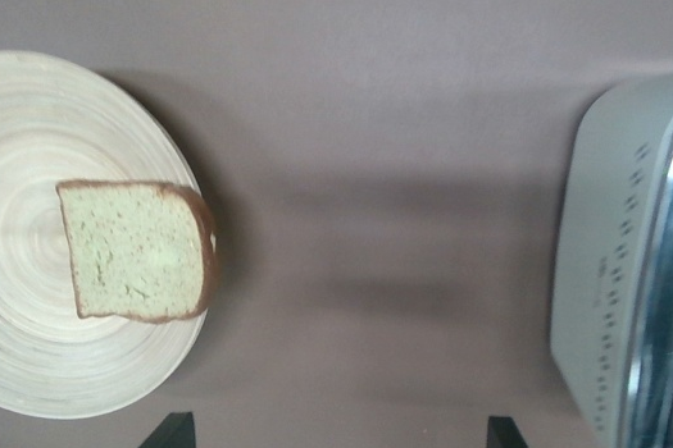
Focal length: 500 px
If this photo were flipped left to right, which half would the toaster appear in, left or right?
Left
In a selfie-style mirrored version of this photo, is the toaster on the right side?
No
